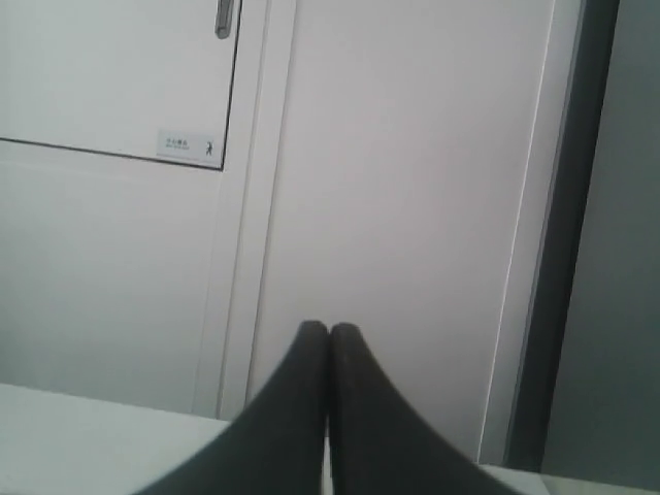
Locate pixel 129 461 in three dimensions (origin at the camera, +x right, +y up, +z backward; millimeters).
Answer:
(-247, -294, -638)

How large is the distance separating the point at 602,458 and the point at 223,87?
42.81 inches

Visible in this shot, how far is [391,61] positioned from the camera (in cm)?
115.2

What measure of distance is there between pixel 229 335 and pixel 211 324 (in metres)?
0.050

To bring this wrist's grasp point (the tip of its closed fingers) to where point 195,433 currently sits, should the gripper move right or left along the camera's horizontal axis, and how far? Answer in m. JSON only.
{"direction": "left", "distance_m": 0.189}

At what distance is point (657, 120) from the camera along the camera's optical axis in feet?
3.035

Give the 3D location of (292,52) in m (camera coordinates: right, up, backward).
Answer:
(-0.082, 0.394, -1.160)

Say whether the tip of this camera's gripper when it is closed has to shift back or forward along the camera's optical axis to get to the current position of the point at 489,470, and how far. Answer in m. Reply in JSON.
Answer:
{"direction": "forward", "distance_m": 0.619}

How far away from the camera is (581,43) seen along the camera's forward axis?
43.75 inches

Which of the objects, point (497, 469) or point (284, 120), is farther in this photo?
point (284, 120)

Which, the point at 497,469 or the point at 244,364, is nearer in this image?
the point at 497,469

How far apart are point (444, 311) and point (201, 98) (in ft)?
2.465

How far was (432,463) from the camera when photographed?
0.216ft

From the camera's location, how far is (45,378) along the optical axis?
126.0 centimetres

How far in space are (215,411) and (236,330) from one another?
0.687ft

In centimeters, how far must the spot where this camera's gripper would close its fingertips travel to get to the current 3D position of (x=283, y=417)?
4.4

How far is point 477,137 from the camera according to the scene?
1.155m

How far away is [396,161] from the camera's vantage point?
1.165m

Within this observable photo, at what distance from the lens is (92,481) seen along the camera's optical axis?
23.25 inches

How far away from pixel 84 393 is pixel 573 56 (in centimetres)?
138.4

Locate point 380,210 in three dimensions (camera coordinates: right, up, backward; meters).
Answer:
(0.119, 0.033, -1.174)

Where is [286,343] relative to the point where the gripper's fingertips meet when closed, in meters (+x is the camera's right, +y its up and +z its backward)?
(-0.101, -0.252, -1.094)

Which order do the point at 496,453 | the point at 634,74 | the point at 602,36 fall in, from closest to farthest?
the point at 634,74
the point at 602,36
the point at 496,453

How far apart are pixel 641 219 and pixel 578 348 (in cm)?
30.0

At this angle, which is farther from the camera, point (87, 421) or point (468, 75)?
point (468, 75)

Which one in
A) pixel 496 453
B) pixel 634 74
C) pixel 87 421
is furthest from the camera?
pixel 496 453

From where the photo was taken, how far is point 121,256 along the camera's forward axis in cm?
122.3
